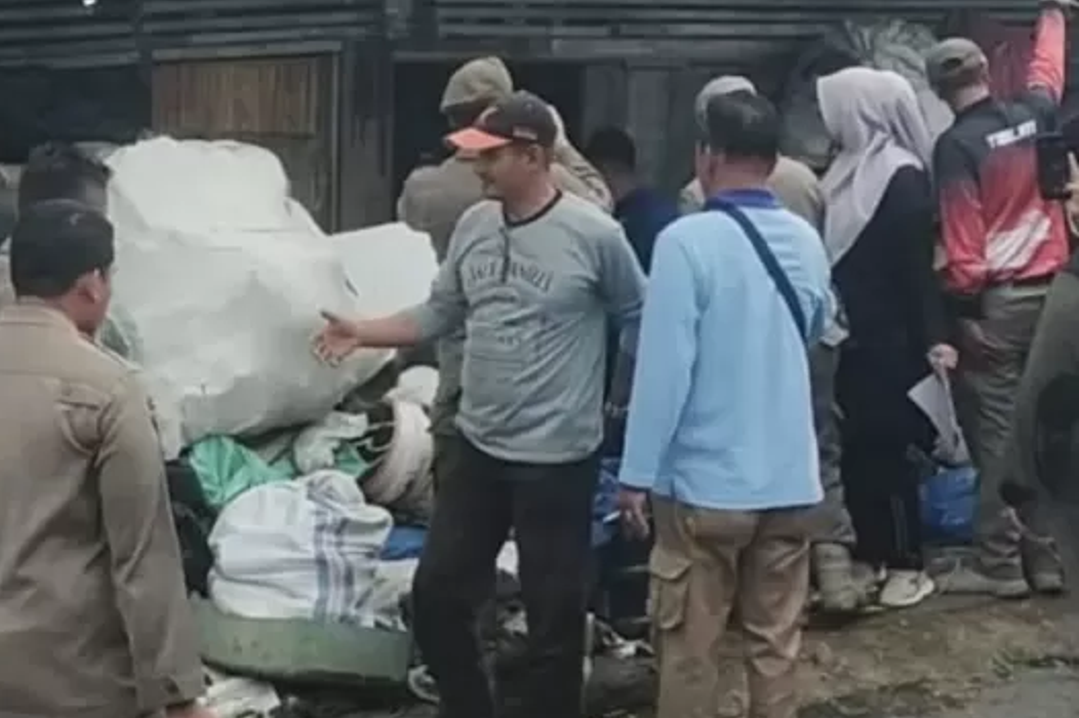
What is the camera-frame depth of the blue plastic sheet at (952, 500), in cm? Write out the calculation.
Edges: (948, 466), (948, 547)
Actual span across the view ≈ 30.4 cm
Span in the image = 547 - 466 = 81 px
Focal length ≈ 2090 px
Depth = focal length × actual span / span in the image = 2090 × 30.4 / 81 = 784.4 cm
